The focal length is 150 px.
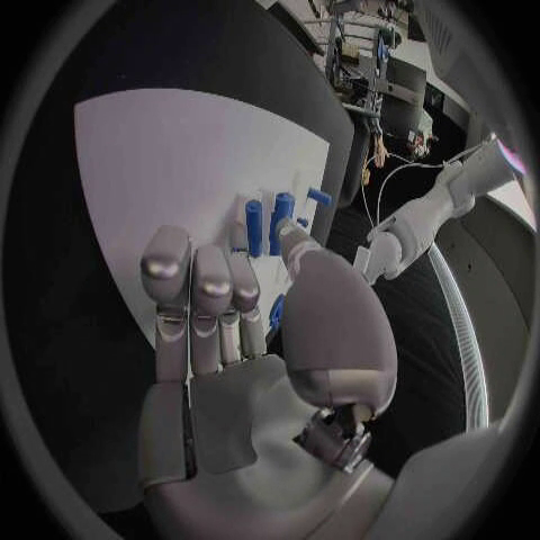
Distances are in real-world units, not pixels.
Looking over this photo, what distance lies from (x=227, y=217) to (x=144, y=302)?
88mm

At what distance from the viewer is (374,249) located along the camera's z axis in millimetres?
309

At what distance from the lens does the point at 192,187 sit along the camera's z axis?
0.301 feet

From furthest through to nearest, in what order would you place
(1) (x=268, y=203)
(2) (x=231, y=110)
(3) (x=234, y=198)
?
(1) (x=268, y=203) → (3) (x=234, y=198) → (2) (x=231, y=110)

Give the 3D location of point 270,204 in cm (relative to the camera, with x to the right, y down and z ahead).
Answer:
(0.6, -6.2, 17.3)

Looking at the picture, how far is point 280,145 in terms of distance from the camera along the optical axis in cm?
14.6

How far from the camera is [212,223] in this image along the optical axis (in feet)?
0.386

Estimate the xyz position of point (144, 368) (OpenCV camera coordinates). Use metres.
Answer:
(-0.116, 0.076, 0.106)

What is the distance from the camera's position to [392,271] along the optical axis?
0.286 meters

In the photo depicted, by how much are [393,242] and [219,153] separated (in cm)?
37.2

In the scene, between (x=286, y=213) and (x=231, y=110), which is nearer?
(x=231, y=110)

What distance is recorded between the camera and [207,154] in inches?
3.53

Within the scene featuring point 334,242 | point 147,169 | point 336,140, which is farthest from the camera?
point 334,242

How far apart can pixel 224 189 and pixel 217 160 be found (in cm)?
2.1

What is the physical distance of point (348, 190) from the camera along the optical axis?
1.148 meters

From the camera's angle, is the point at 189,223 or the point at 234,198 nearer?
the point at 189,223

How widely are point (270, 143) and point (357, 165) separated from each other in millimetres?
1331

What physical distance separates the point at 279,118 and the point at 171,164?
4.57 inches

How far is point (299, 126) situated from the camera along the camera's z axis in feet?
0.518

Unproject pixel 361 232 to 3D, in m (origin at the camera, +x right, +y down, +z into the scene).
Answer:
(1.368, -0.424, 1.871)

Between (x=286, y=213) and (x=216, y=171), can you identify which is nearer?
(x=216, y=171)

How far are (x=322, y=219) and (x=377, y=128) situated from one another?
3.444 feet

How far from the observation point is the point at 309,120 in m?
0.182
